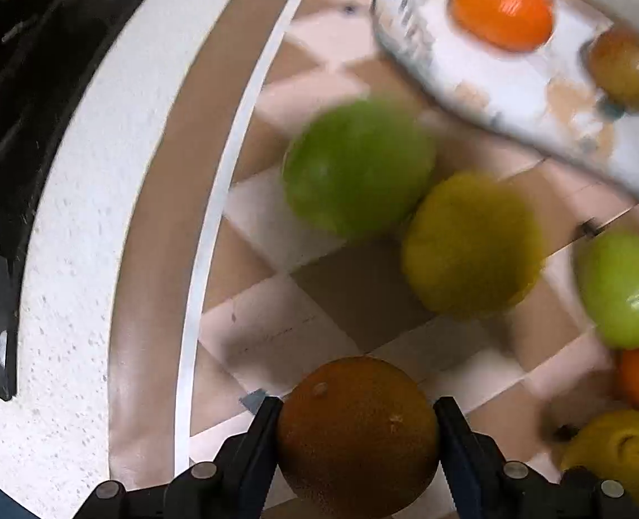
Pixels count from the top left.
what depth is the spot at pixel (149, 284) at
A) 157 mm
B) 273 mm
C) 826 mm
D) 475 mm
A)
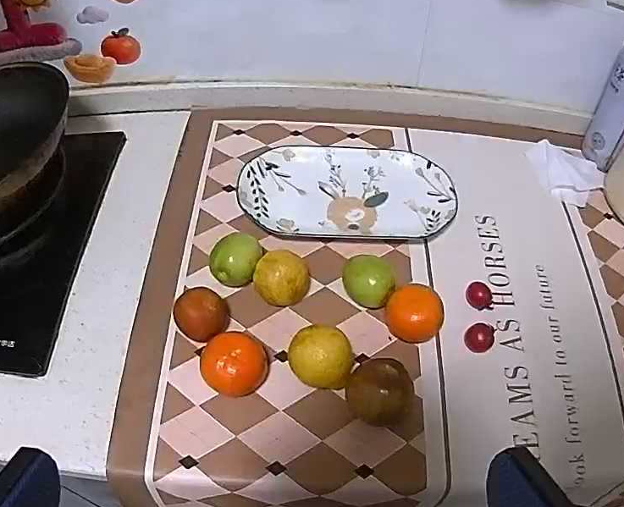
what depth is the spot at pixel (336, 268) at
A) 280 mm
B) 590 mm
B)
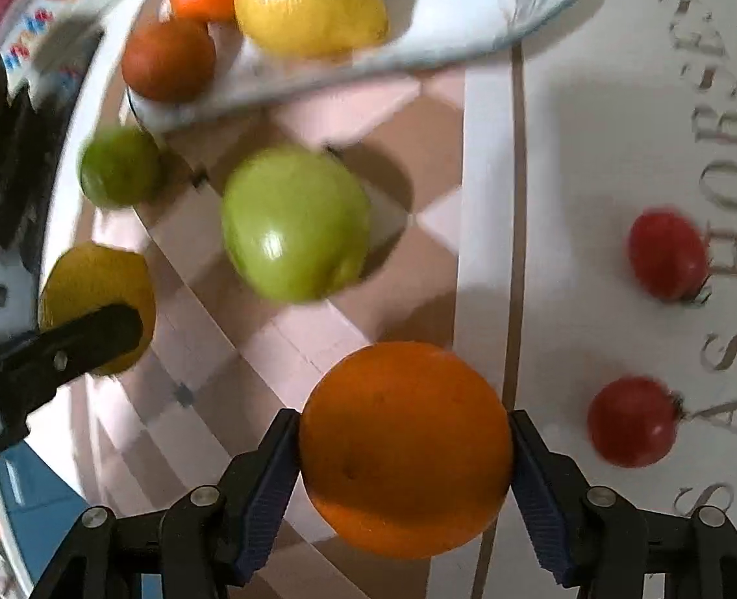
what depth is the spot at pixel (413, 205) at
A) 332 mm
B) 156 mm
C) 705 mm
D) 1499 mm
B)
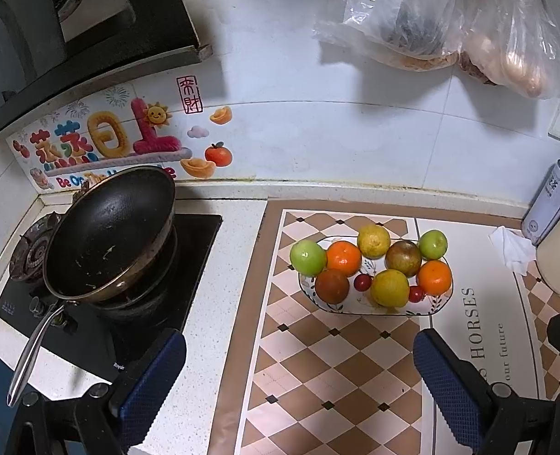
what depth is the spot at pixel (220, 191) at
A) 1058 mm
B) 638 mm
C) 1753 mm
B)
